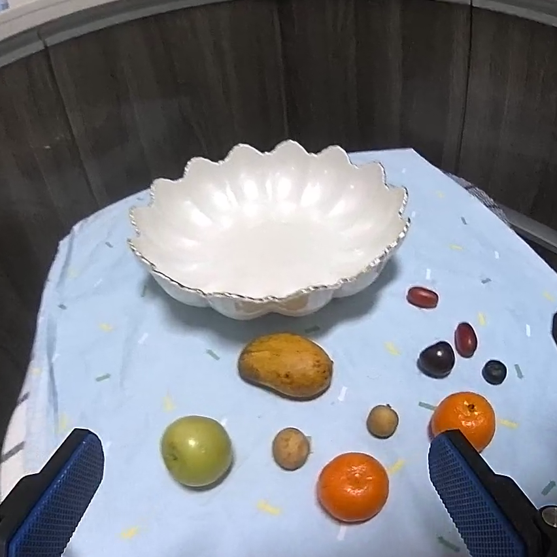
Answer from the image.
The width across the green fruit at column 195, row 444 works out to 1.8 in.
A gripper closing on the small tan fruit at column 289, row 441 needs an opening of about 1.1 in.
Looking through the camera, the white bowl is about 17.9 in away.
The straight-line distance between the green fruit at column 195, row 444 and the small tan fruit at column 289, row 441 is 2.4 in.
